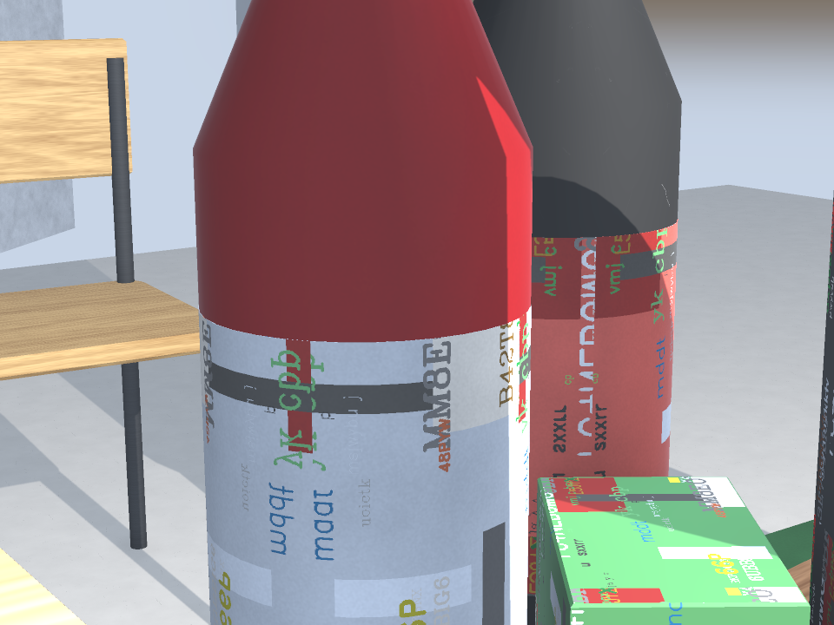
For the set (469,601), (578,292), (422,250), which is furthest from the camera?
(578,292)

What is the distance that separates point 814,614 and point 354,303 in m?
0.173

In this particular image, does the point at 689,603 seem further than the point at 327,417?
Yes

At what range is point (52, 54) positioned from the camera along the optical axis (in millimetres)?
2241

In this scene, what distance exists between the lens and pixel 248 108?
301 mm

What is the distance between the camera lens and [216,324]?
1.029 feet

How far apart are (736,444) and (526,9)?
269.2cm

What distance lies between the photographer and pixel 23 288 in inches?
179.62

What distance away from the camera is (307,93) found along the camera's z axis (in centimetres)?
29.4

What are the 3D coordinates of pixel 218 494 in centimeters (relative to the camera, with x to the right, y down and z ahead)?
(-4.4, 4.1, 32.4)

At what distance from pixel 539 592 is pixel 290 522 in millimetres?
133

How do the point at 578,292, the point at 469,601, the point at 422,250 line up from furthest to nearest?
the point at 578,292 → the point at 469,601 → the point at 422,250

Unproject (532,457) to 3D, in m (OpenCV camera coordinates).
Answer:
(0.034, 0.043, 0.430)

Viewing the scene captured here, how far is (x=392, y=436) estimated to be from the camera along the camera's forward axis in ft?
0.994

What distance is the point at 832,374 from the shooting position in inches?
14.64

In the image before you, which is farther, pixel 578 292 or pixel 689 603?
pixel 578 292

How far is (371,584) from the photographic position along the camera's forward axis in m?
0.310

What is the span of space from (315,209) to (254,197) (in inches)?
0.55

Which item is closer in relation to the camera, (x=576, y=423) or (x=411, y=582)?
(x=411, y=582)

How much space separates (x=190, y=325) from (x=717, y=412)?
153.3 cm

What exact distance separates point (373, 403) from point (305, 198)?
0.045 m

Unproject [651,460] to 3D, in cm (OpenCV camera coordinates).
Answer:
(7.1, 4.5, 44.3)

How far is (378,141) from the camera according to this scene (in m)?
0.291
